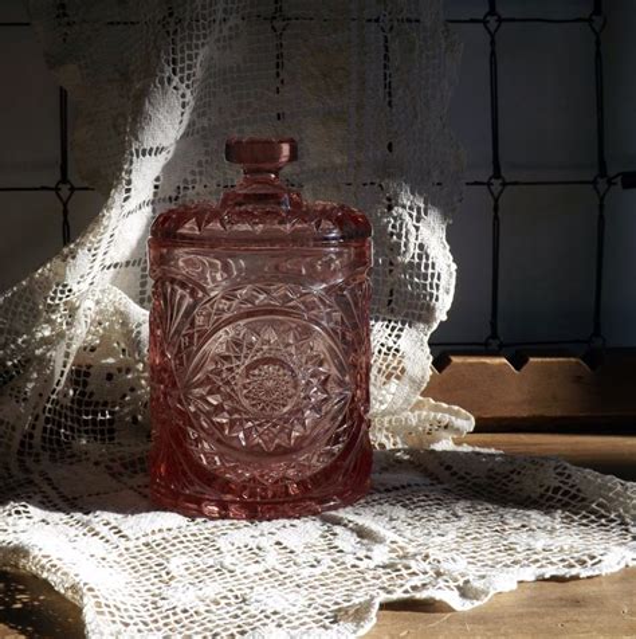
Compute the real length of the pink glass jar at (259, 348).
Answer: 18.8 centimeters.
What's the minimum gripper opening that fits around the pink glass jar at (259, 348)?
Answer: 10.8 centimeters.
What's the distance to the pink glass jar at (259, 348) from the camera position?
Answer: 101.3 centimeters.
